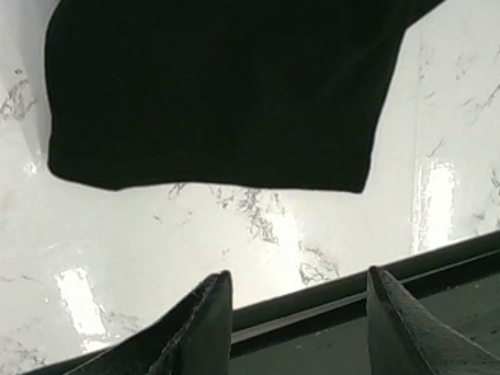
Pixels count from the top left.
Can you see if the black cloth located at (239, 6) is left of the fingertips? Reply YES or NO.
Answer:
YES.
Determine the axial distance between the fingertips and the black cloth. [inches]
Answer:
4.6 inches.
